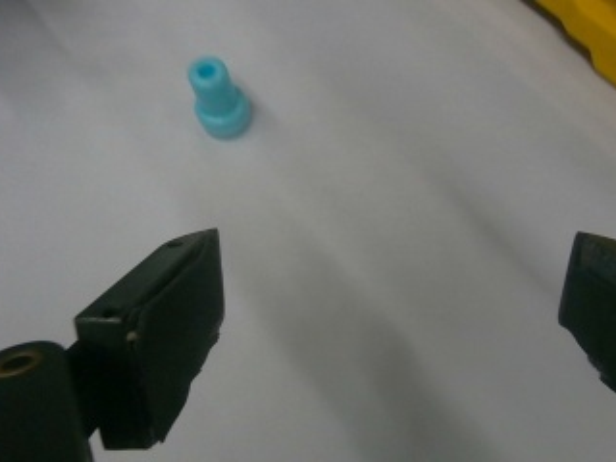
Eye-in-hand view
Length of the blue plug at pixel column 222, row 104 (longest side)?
3.9 centimeters

